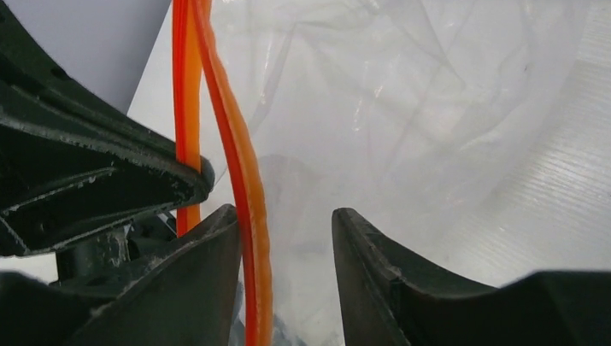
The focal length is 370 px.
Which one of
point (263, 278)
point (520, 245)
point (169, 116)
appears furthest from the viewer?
point (169, 116)

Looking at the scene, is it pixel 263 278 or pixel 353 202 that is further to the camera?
pixel 353 202

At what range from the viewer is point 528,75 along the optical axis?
1.001 ft

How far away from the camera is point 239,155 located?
0.421ft

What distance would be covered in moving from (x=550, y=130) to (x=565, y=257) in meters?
0.10

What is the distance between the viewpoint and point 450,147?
33.2 cm

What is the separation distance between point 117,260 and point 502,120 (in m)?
0.41

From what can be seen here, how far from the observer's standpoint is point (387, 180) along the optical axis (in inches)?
14.16

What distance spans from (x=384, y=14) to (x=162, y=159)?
31.7 cm

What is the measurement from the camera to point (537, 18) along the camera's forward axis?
0.31 m

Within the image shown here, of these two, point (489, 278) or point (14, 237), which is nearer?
point (14, 237)

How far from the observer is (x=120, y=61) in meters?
0.61

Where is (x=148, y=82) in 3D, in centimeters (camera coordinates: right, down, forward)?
(-26.1, -15.0, 59.9)

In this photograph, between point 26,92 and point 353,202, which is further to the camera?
point 353,202

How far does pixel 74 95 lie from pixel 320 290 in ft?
1.00

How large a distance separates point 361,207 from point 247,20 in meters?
0.30

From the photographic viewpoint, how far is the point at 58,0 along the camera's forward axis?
51.4cm

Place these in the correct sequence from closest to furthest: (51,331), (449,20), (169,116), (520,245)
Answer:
(51,331)
(520,245)
(449,20)
(169,116)

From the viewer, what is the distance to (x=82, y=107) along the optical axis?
0.15 metres

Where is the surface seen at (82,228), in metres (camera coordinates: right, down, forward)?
(-0.096, 0.024, 0.155)

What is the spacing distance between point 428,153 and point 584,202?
0.12 m

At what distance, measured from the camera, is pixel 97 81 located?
605 millimetres

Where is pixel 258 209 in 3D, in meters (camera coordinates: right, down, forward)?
(-0.017, 0.013, 0.130)
